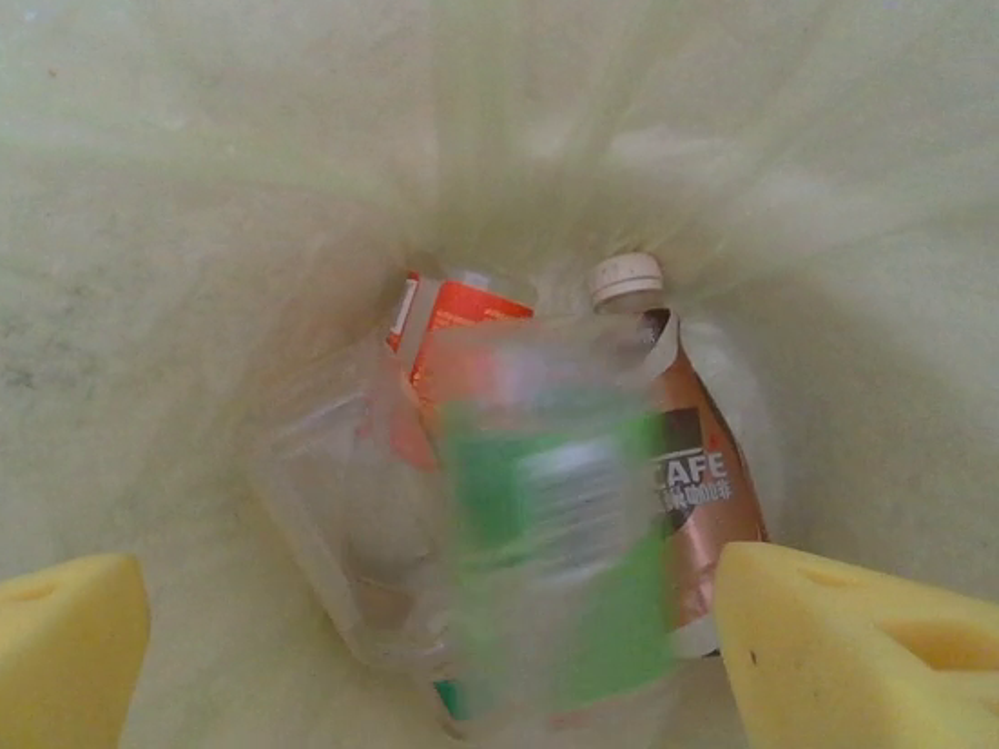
Distance from the fingertips to the brown-labelled bottle at <700, 479>: 8.3 inches.
